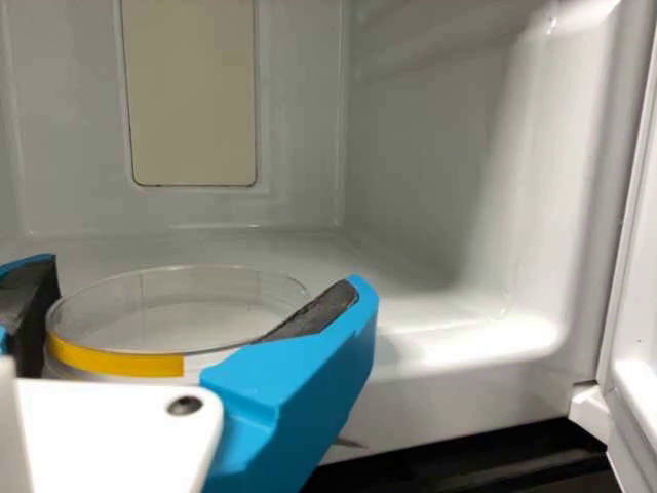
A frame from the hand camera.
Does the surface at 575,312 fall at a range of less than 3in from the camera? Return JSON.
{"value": false}
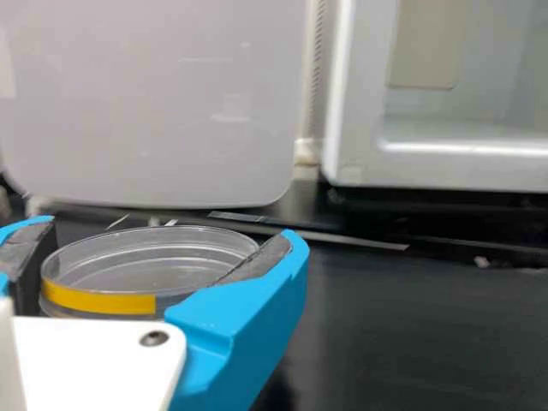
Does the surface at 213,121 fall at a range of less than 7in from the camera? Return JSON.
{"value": false}
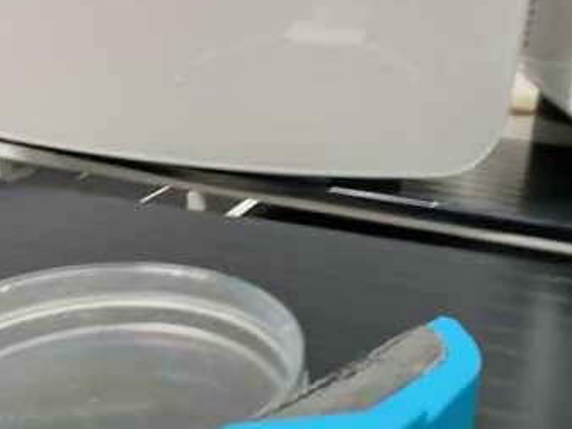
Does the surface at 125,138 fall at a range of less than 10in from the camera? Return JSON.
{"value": false}
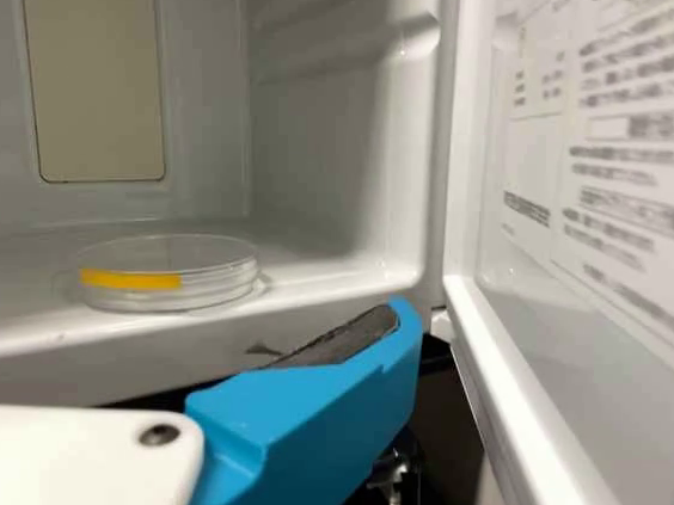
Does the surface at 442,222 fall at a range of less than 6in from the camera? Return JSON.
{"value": false}
